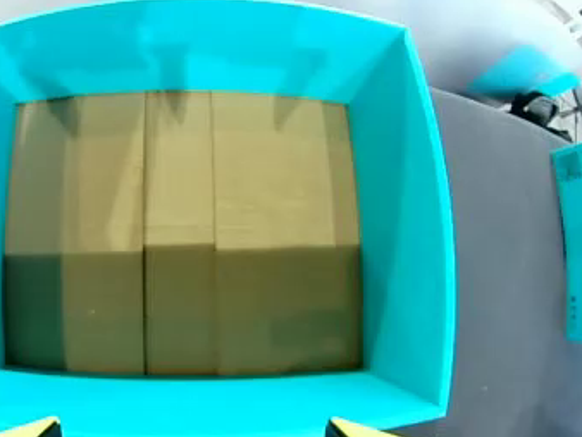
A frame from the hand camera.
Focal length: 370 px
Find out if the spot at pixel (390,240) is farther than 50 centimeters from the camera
No
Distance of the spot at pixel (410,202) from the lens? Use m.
It's roughly 0.282 meters from the lens.
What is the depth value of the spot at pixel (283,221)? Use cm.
Roughly 34.8 centimeters.
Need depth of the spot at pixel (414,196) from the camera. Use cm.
27.9 centimeters or so.
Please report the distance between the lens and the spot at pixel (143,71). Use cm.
Estimated at 30.5 centimeters.
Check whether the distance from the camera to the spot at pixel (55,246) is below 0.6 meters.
Yes
